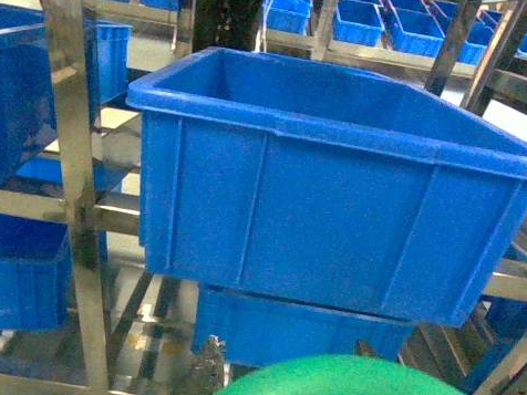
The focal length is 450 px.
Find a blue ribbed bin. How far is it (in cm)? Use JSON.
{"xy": [336, 204], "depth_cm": 37.3}
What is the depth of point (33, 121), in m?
0.596
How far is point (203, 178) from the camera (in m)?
0.368
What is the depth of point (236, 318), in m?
0.849
